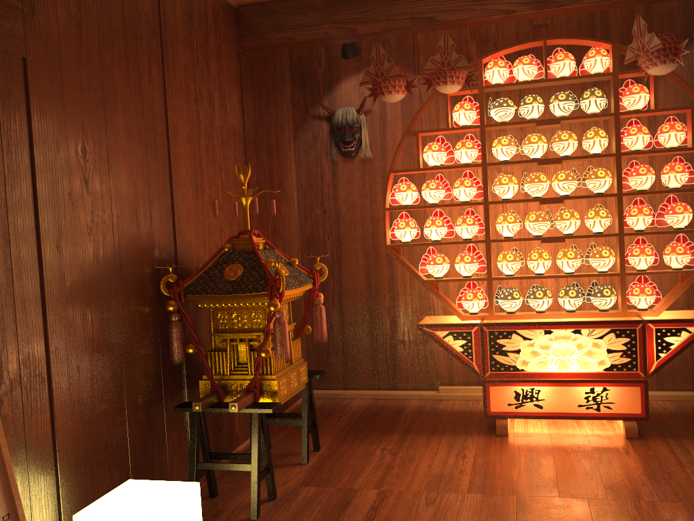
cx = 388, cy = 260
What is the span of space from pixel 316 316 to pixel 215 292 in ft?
1.90

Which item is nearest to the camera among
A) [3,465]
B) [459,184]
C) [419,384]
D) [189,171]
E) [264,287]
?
[3,465]

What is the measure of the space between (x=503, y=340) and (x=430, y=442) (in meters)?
0.69

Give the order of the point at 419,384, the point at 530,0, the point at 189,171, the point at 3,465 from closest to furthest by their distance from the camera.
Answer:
the point at 3,465 → the point at 189,171 → the point at 530,0 → the point at 419,384

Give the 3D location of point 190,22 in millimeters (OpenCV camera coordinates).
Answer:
(-1000, -1194, 3012)

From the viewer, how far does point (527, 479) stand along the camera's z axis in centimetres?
273

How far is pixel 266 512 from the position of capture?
8.32 ft

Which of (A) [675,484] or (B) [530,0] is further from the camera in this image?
(B) [530,0]

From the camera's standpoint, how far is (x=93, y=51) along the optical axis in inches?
90.9

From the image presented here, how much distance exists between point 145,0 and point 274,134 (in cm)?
142

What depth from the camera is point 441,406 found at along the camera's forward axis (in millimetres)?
3953

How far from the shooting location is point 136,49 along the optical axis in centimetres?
258

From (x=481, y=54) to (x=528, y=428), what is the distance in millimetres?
2427

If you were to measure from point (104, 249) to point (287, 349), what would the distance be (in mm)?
822

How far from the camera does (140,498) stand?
199 centimetres

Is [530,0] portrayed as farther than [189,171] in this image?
Yes

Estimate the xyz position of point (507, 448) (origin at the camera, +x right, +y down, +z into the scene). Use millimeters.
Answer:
(620, 980, 3122)

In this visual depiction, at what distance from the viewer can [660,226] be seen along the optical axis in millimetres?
3363

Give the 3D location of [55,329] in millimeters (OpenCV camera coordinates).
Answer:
(-1142, 235, 2051)

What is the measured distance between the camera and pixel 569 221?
11.0ft

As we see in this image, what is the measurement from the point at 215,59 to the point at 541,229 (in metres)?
2.03

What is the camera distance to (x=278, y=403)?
2570mm
